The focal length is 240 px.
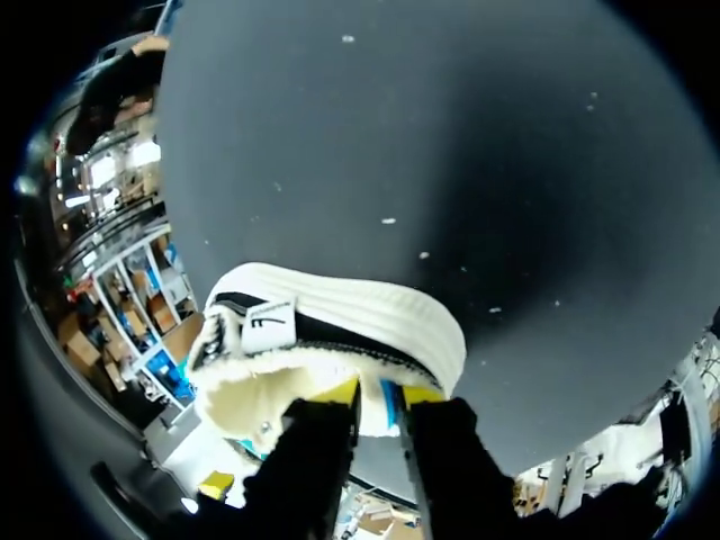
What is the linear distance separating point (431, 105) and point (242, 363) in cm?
14.8

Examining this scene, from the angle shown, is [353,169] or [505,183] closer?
[505,183]

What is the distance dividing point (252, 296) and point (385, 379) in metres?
0.114

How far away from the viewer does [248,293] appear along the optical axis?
16.0 cm

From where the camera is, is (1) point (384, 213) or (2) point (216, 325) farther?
(2) point (216, 325)

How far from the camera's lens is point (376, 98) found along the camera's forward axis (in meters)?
0.077

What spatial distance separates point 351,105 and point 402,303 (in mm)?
99

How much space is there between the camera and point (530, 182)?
0.068 metres

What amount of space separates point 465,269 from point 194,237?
1.130ft

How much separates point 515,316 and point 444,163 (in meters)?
0.076

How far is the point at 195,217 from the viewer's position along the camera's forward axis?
0.226m

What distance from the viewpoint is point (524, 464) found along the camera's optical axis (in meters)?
0.155

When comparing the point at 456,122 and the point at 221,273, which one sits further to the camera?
the point at 221,273

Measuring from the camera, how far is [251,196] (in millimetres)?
149

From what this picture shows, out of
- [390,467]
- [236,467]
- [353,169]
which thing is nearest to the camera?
[353,169]

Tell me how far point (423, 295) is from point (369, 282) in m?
0.032

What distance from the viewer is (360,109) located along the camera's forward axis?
0.083 m

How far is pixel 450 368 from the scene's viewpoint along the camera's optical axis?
108 millimetres

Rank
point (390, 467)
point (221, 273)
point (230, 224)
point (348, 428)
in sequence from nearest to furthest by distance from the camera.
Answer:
point (348, 428) < point (230, 224) < point (221, 273) < point (390, 467)

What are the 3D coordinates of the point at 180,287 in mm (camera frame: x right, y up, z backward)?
(-1986, -1, -1805)

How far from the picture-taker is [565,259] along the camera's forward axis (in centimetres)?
7.3

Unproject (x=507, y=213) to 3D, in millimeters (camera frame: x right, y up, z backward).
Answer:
(52, 29, -78)

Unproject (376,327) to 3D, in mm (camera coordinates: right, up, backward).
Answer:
(1, -19, -107)
